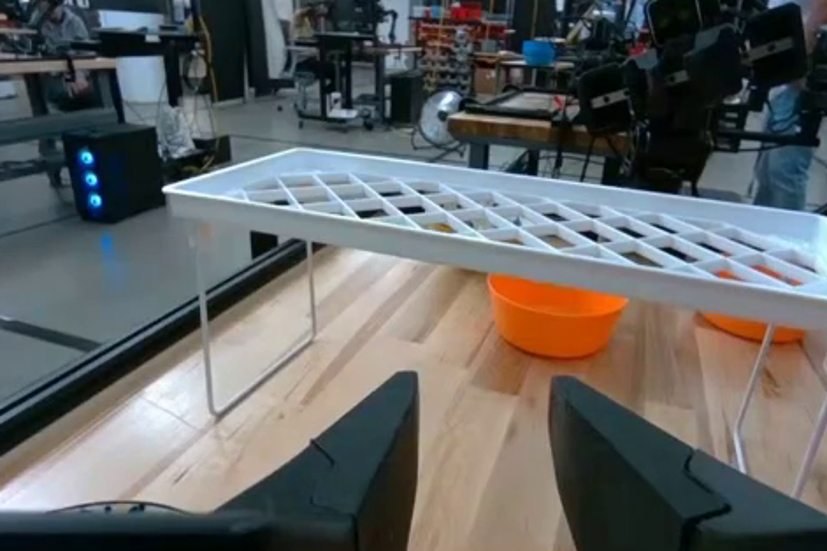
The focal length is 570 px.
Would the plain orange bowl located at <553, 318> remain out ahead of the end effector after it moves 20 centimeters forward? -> yes
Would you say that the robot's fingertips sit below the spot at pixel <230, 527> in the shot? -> no
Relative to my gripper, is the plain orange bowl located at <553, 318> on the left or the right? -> right
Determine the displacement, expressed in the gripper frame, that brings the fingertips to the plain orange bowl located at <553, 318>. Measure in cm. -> right: 7.4 centimeters, down: 10.4 centimeters, forward: 31.5 centimeters
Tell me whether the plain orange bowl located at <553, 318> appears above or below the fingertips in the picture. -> above
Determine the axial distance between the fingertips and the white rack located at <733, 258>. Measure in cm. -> about 17.6 centimeters
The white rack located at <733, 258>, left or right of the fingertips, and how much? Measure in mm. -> right: 133 millimeters
